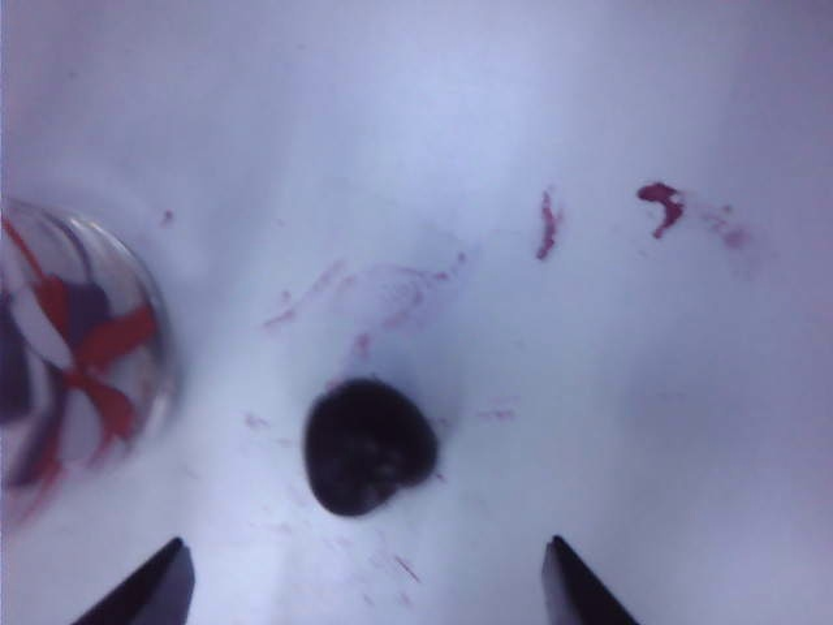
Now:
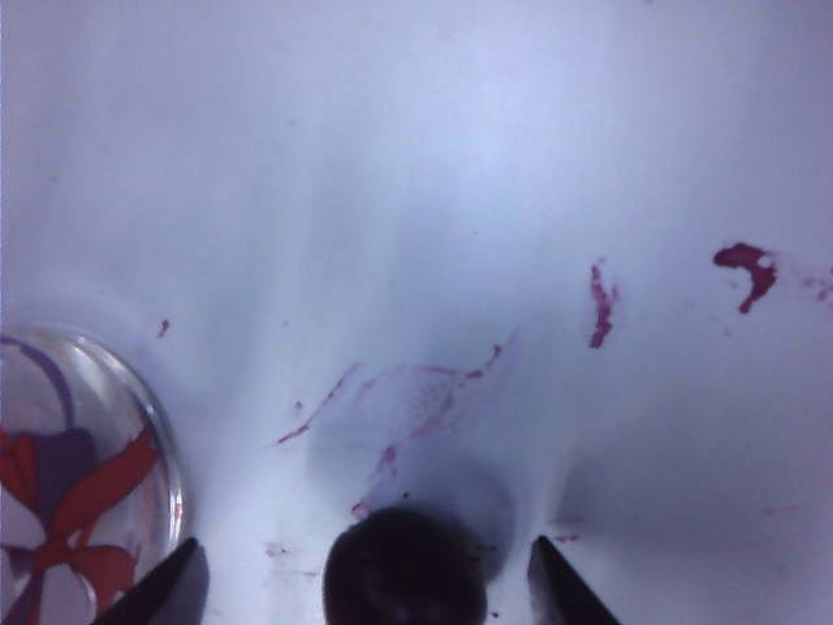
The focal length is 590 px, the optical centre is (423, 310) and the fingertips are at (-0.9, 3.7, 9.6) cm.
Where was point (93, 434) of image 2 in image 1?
[106, 293]
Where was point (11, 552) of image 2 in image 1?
[46, 365]
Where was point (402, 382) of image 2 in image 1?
[378, 279]
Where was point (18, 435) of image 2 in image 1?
[53, 275]
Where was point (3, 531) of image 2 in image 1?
[40, 346]
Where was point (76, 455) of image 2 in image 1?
[95, 304]
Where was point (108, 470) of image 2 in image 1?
[118, 326]
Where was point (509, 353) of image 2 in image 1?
[471, 260]
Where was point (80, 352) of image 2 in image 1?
[90, 230]
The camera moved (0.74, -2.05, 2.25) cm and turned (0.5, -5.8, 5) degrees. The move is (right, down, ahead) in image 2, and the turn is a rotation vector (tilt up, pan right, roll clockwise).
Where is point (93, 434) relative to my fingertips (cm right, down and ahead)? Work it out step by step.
Same point in image 1: (106, 293)
Lens distortion: small
Corrected for the turn = (106, 293) rotated by (-0.5, 5.8, -5) degrees = (179, 323)
Shift in y = 323 - 434 = -111 px
Pixels from centre = 323 - 310 = 13 px
Depth = (focal length * move down - pixels from centre * move ahead) / shift = (590 * (-2.05) - 13 * 2.25) / (-111) = (-1209.5 - 29.25) / (-111) = -1238.75 / (-111) = 11.2 cm
Right of the camera = (x - centre x) * depth / focal length = (93 - 423) * 11.2 / 590 = -6.3 cm
Down from the camera = (y - centre y) * depth / focal length = (434 - 310) * 11.2 / 590 = 2.4 cm
From the fingertips = (right, down, depth) - fingertips = (-6.3, 2.4, 11.2) - (-0.9, 3.7, 9.6) = (-5.4, -1.3, 1.6) cm
If I closed now, would that point be between the fingertips? no
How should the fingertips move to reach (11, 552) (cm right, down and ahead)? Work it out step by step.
Same point in image 1: (46, 365)
Lens distortion: small
Corrected for the turn = (46, 365) rotated by (-0.5, 5.8, -5) degrees = (131, 395)
Shift in y = 395 - 552 = -157 px
Pixels from centre = 395 - 310 = 85 px
Depth = (focal length * move down - pixels from centre * move ahead) / shift = (590 * (-2.05) - 85 * 2.25) / (-157) = (-1209.5 - 191.25) / (-157) = -1400.75 / (-157) = 8.9 cm
Right of the camera = (x - centre x) * depth / focal length = (11 - 423) * 8.9 / 590 = -6.2 cm
Down from the camera = (y - centre y) * depth / focal length = (552 - 310) * 8.9 / 590 = 3.7 cm
From the fingertips = (right, down, depth) - fingertips = (-6.2, 3.7, 8.9) - (-0.9, 3.7, 9.6) = (-5.3, 0.0, -0.7) cm
If I closed now, would that point be between the fingertips? no
